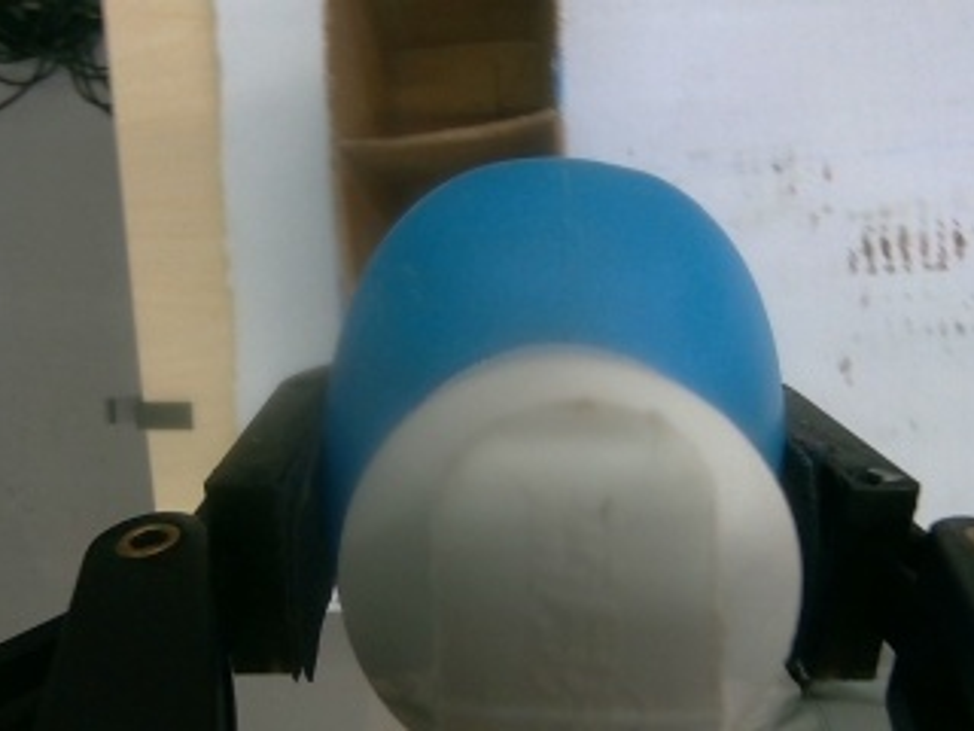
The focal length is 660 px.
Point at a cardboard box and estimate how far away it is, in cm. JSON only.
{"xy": [442, 65], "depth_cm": 42.4}
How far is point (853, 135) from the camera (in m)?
0.415
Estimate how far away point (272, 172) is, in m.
0.452
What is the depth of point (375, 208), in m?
0.286
